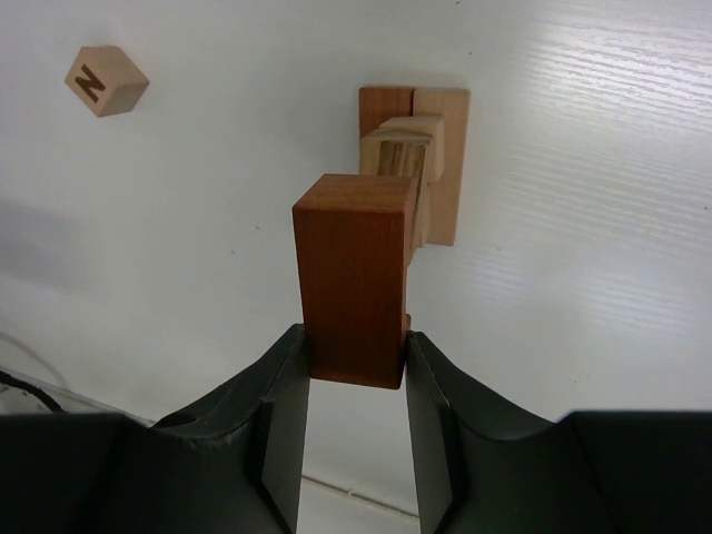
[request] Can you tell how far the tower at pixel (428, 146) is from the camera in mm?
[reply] 200 millimetres
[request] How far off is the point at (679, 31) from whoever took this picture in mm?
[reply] 204 millimetres
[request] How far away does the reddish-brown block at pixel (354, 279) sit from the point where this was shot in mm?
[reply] 119 millimetres
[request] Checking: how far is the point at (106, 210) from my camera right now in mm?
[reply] 352 millimetres
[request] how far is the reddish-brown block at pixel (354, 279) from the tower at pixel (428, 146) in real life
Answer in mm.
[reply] 106 millimetres
